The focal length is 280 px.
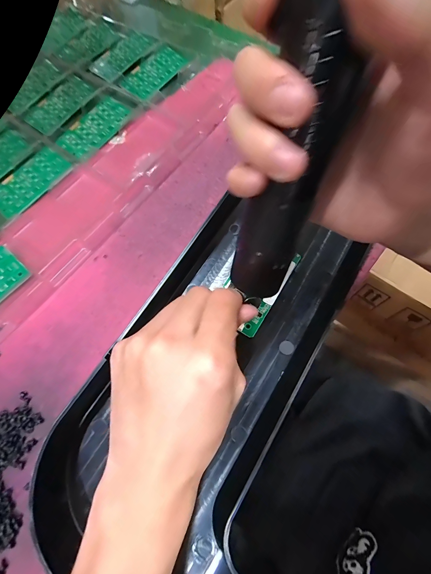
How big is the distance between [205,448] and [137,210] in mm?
251

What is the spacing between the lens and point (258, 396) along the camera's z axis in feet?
0.766

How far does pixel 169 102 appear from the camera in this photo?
358 mm

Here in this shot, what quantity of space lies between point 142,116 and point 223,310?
0.325m

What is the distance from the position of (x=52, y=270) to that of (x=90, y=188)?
0.348 ft

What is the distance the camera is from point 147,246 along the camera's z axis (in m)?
0.293

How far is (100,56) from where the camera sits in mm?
407

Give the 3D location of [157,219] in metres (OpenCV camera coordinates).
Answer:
(-0.064, -0.074, 0.305)

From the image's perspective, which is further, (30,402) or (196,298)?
(30,402)

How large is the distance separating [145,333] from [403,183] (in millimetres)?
146

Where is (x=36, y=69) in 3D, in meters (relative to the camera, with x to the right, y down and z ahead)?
(-0.258, -0.313, 0.401)

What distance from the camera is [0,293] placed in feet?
0.900

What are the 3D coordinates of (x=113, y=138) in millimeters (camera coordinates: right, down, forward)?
(-128, -187, 349)

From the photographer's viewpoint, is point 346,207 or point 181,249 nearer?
point 346,207

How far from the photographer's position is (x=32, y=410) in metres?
0.239

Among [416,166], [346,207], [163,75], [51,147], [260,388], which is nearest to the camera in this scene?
[416,166]

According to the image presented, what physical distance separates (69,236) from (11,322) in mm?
101

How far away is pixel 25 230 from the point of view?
29.7 centimetres

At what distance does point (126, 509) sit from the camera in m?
0.137

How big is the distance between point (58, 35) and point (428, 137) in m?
0.579

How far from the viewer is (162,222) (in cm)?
30.4

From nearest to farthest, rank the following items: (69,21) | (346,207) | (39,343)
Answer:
1. (346,207)
2. (39,343)
3. (69,21)

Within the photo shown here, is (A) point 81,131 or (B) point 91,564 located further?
(A) point 81,131
